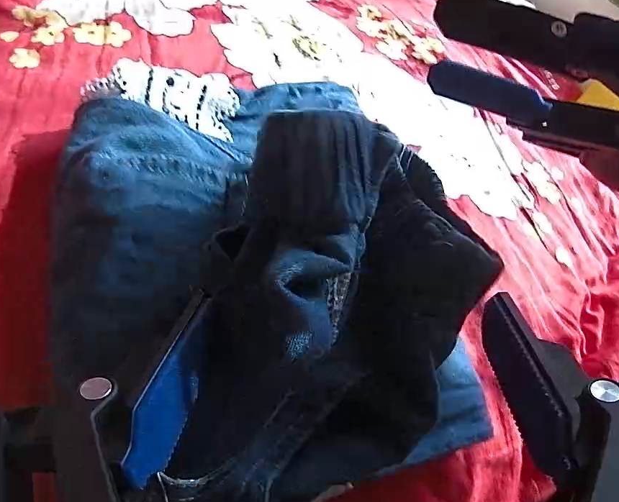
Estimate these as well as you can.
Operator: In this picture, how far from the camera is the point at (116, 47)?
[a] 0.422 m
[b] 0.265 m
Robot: b
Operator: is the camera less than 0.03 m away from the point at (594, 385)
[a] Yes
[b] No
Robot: b
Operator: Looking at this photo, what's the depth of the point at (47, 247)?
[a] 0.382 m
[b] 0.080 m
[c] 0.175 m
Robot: c
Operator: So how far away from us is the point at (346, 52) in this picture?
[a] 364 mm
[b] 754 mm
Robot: a
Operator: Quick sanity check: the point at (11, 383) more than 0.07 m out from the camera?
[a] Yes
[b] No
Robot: a
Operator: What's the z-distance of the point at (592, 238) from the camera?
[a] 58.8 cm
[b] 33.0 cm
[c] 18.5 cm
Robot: b
